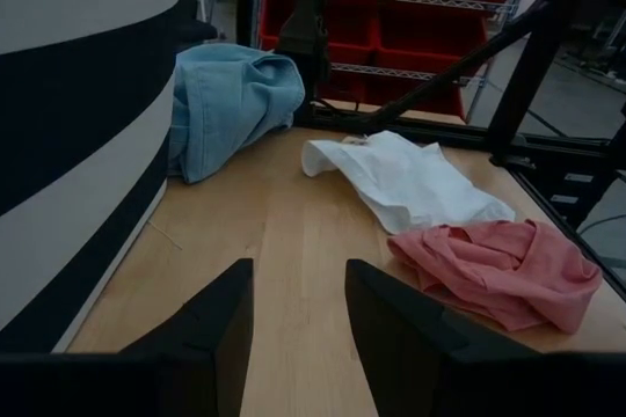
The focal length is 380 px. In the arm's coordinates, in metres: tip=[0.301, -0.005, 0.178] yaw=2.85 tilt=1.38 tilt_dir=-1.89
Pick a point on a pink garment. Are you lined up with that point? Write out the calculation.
Pink garment: pixel (501, 268)
Going straight down, the gripper lands: below the picture
Gap right in the picture: about 0.222 m
Gap up in the picture: about 0.185 m
Picture right, in the arm's axes = (cos(yaw), sin(yaw)) = (cos(2.85), sin(2.85)) = (-0.958, 0.287)
Picture up, in the arm's axes = (-sin(yaw), cos(yaw)) = (-0.287, -0.958)
Move = gap right * picture right + gap up * picture up = 0.222 * (-0.958, 0.287) + 0.185 * (-0.287, -0.958) = (-0.266, -0.114) m
Goal = tip + move = (0.301, -0.005) + (-0.266, -0.114) = (0.035, -0.119) m
Length of the move = sqrt((-0.266)^2 + (-0.114)^2) = 0.289 m
Lined up (within 0.02 m)? 0.289 >= 0.02, so no
